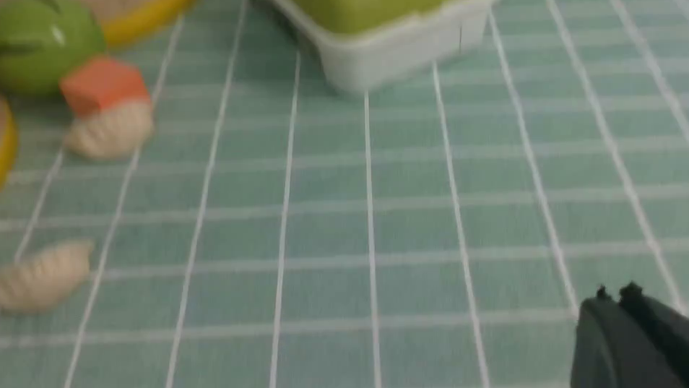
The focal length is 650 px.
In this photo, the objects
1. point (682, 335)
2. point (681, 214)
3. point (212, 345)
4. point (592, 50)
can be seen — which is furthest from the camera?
point (592, 50)

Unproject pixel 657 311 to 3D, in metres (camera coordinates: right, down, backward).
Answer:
(0.051, 0.019, -0.108)

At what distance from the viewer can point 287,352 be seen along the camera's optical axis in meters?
0.31

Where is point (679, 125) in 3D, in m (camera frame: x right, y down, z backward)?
(0.205, -0.042, -0.401)

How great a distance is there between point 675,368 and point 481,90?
1.184ft

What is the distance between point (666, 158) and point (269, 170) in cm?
23.4

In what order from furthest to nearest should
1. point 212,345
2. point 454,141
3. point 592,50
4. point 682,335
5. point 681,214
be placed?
point 592,50 → point 454,141 → point 681,214 → point 212,345 → point 682,335

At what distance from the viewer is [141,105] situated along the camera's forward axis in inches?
16.23

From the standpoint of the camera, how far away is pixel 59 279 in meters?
0.33

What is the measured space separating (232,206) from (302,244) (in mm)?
52

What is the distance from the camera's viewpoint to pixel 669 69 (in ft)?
1.45

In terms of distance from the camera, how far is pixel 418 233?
1.169ft

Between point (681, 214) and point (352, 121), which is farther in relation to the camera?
point (352, 121)

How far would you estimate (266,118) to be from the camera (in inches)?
17.07

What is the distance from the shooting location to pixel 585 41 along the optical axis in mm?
468

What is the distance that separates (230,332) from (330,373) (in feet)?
0.18

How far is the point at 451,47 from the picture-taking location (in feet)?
1.49

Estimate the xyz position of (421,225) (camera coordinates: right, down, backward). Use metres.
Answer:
(0.042, 0.017, -0.359)

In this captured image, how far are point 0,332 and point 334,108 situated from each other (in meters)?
0.23

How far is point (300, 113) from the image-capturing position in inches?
17.12

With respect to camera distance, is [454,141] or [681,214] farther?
[454,141]

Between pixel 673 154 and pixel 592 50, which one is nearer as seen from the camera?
pixel 673 154

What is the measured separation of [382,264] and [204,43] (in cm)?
25.2
